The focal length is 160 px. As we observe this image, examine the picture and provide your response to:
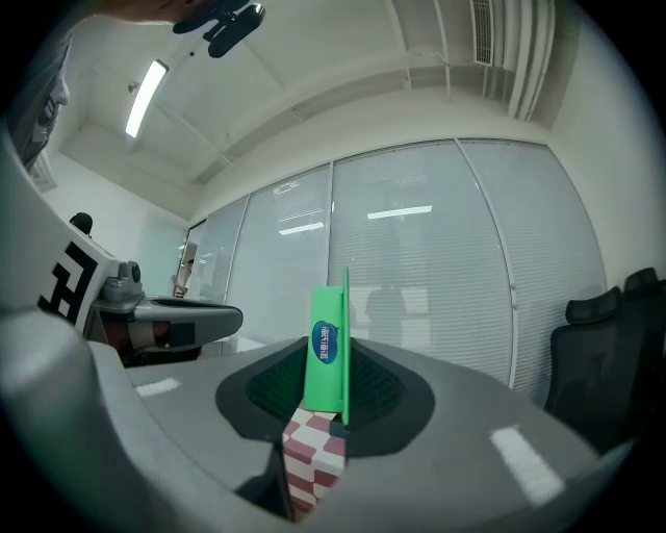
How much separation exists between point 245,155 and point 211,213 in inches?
44.46

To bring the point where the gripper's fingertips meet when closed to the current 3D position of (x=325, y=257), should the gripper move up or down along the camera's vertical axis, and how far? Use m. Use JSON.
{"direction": "up", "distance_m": 0.087}

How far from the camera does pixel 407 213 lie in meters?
0.862

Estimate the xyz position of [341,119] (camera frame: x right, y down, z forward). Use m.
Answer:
(0.102, -1.603, 1.383)

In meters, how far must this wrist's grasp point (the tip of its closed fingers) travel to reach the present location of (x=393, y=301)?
0.756

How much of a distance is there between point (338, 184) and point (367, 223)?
1.435 ft

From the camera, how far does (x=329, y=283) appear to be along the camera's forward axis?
95.3 cm

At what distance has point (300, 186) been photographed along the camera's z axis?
1.311 meters

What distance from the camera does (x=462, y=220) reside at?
28.16 inches

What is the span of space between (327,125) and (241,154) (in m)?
1.682

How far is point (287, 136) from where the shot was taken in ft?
5.615

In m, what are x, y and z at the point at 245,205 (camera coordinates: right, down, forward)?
(-1.009, -0.661, 1.612)

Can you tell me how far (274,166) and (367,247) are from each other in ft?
5.019

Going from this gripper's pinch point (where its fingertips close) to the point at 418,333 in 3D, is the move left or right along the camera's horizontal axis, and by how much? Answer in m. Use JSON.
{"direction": "right", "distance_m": 0.431}

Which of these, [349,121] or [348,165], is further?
[349,121]

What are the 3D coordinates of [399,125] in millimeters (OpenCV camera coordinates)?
(588, -1219, 1061)

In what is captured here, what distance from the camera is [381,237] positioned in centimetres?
89.2

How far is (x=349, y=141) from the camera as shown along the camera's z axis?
4.045ft

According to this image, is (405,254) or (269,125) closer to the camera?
(405,254)

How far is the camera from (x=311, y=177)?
128.8cm

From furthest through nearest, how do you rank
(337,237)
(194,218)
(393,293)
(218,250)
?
(194,218), (218,250), (337,237), (393,293)

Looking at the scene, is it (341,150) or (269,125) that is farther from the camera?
(269,125)

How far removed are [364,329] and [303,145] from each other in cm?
188.0

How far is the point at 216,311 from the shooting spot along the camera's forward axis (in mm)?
110

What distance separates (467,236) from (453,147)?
29.31 inches

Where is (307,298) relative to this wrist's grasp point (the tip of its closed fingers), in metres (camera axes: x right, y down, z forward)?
(-0.154, 0.173, 0.874)

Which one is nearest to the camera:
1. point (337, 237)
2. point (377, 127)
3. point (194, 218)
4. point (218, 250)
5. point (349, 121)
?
point (337, 237)
